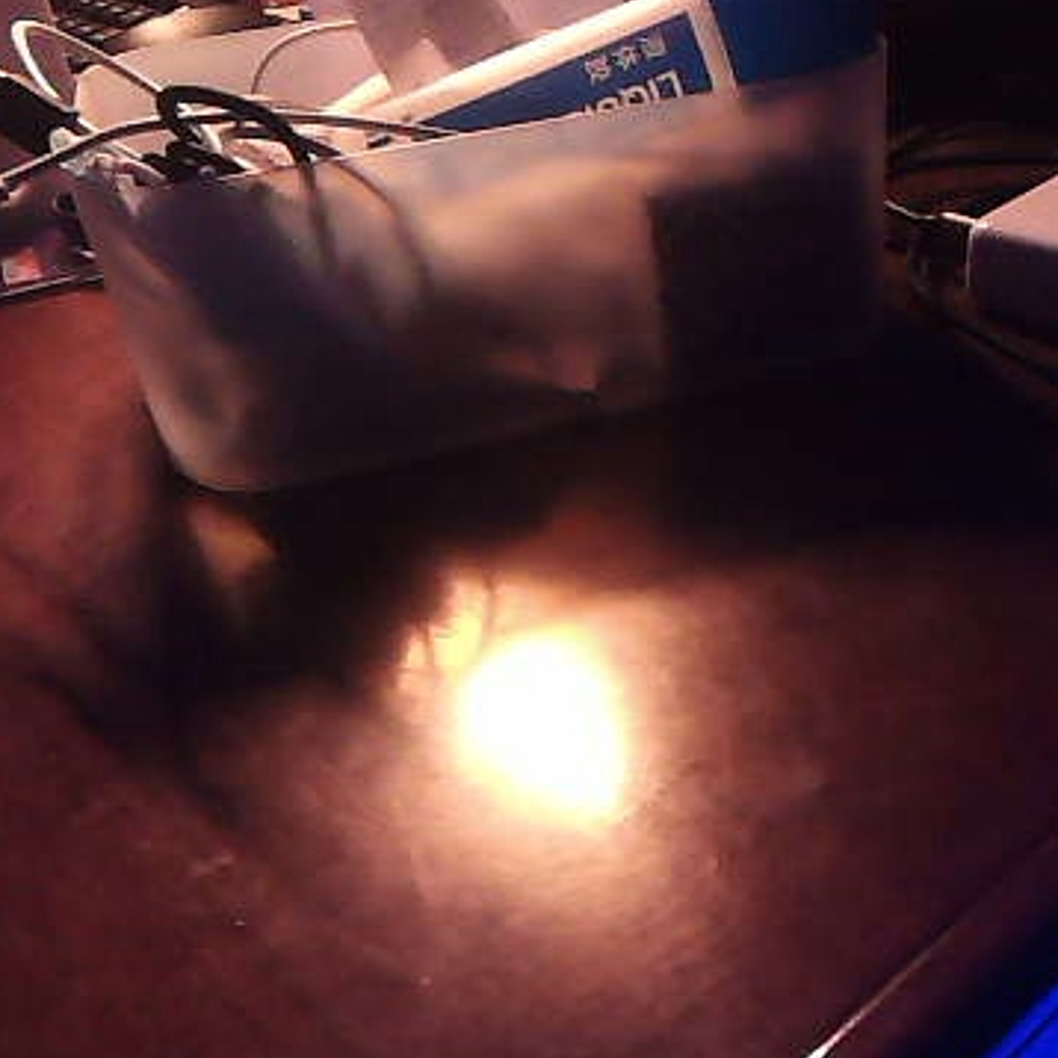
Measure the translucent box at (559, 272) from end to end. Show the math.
True span: about 21.1 cm
Endpoints: (126, 339), (879, 223)
Span in the image = sqrt((879 - 126)^2 + (339 - 223)^2) = 762 px
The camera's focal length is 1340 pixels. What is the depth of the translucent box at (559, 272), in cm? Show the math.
Distance from the camera = focal length * true span / span in the image = 1340 * 21.1 / 762 = 37.1 cm
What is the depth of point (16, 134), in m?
0.342
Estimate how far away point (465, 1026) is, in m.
0.226
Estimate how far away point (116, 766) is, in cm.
28.5
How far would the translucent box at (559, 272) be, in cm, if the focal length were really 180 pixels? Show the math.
Distance from the camera = focal length * true span / span in the image = 180 * 21.1 / 762 = 5.0 cm
